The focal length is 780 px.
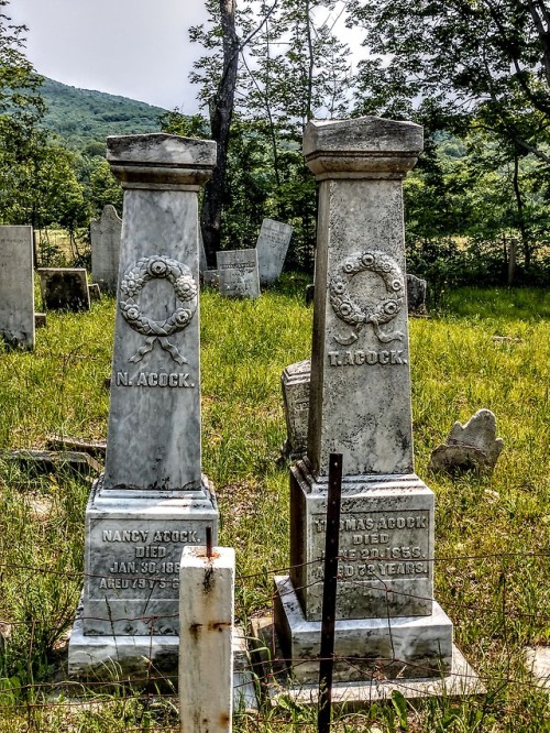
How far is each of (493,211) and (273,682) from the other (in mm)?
15028

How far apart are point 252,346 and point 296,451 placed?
3.40 meters

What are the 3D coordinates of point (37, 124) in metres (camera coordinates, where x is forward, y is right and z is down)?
(22.06, -6.74, -6.87)

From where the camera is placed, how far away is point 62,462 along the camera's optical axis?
551 centimetres

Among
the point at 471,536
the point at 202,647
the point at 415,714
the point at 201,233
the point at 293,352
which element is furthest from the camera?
the point at 201,233

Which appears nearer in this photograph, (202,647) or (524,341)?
(202,647)

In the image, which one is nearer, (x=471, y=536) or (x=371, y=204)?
(x=371, y=204)

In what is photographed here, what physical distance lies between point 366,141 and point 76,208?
19.6 metres

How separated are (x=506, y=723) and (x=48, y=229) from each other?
2410 cm

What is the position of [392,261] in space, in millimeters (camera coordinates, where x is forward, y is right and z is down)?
(3441, 520, -466)

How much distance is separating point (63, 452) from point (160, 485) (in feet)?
6.92

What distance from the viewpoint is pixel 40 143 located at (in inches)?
800

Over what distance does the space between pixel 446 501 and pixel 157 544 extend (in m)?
2.43

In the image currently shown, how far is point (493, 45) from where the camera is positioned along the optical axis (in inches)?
653

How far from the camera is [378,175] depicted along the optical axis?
339cm

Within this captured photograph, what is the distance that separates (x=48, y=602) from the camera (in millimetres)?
3852

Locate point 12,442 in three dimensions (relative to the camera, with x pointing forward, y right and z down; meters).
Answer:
(6.03, -2.04, 0.59)

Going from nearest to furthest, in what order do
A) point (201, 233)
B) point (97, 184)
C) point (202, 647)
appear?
point (202, 647) < point (201, 233) < point (97, 184)

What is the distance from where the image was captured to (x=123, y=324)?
359cm

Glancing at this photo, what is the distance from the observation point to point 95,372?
7.82m

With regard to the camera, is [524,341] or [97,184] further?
[97,184]

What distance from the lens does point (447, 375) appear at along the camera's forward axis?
8.33 metres

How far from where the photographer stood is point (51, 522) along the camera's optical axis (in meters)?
4.81
